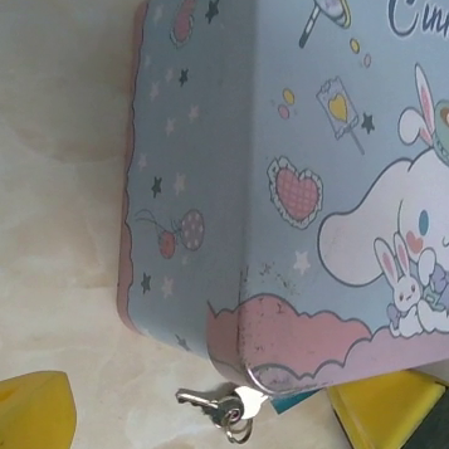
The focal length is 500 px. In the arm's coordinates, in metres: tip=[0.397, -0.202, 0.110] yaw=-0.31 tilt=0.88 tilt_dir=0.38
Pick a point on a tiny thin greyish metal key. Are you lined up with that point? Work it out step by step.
Tiny thin greyish metal key: at (206, 396)
Spot straight below the gripper: (81, 333)
Gap right in the image ≈ 0.051 m
Gap up in the image ≈ -0.030 m
Image right, in the arm's axes = (cos(yaw), sin(yaw)) = (cos(-0.31), sin(-0.31)) = (0.952, -0.305)
Image up, in the arm's axes = (-sin(yaw), cos(yaw)) = (0.305, 0.952)
Move = gap right · image right + gap up · image up = 0.051 · (0.952, -0.305) + (-0.030) · (0.305, 0.952) = (0.039, -0.044) m
Target = tip + move = (0.397, -0.202) + (0.039, -0.044) = (0.436, -0.246) m
Distance to move = √(0.039² + (-0.044)²) = 0.059 m
Lined up (within 0.02 m)? 0.059 ≥ 0.02, so no
